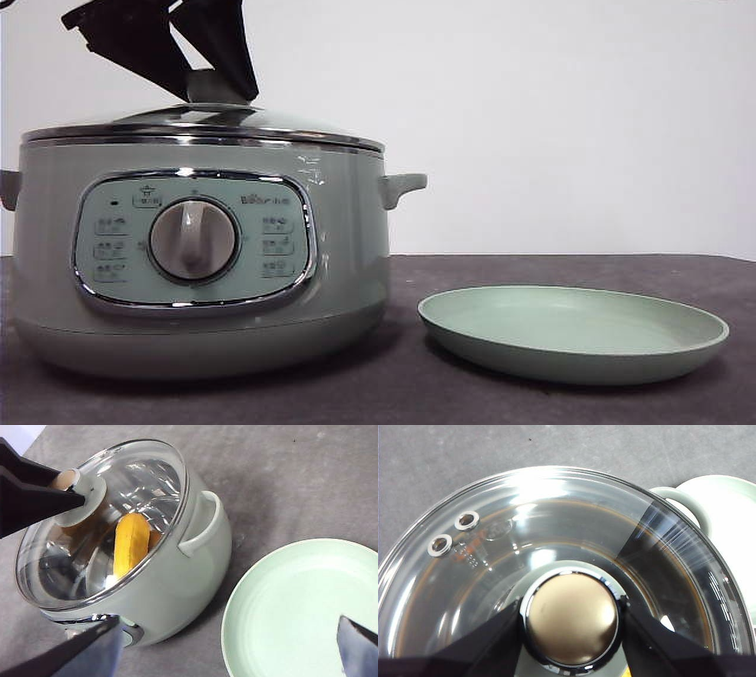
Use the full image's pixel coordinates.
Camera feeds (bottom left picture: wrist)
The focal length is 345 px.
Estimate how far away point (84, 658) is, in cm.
8.3
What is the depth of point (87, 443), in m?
0.816
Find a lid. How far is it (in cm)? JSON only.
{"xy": [155, 474], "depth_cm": 45.3}
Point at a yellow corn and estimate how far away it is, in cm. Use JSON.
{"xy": [130, 543], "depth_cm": 43.4}
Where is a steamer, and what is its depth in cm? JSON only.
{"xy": [178, 582], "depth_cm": 36.1}
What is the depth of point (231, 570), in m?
0.454
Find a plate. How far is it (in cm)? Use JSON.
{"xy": [320, 628], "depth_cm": 36.3}
